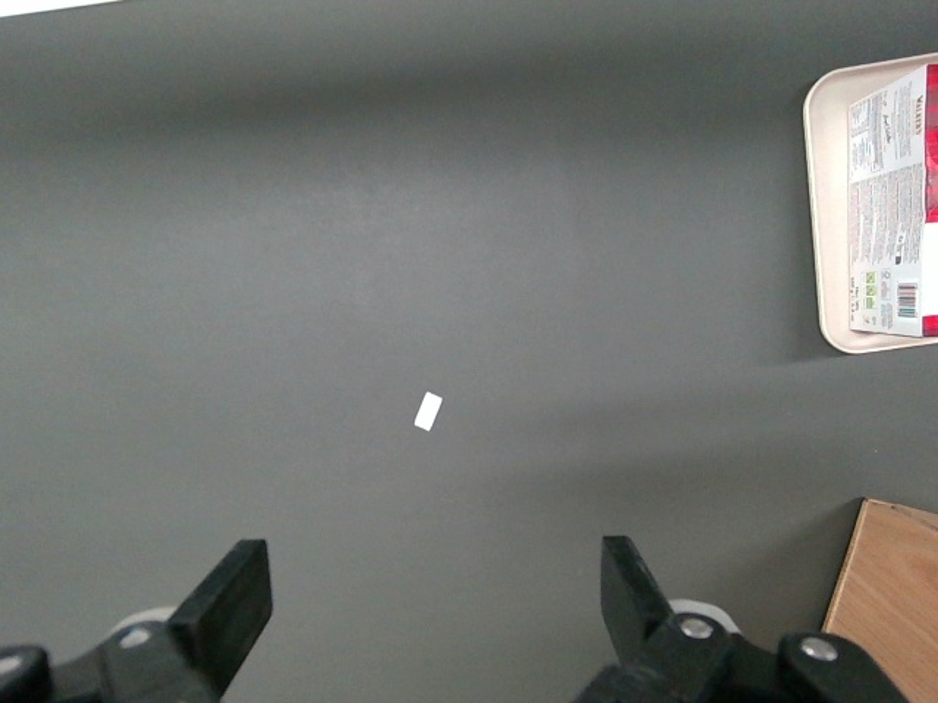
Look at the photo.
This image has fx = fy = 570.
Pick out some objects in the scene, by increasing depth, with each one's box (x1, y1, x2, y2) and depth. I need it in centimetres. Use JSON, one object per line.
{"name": "beige plastic tray", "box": [803, 53, 938, 354], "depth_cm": 52.1}
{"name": "small white paper piece", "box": [415, 393, 443, 432], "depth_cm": 58.0}

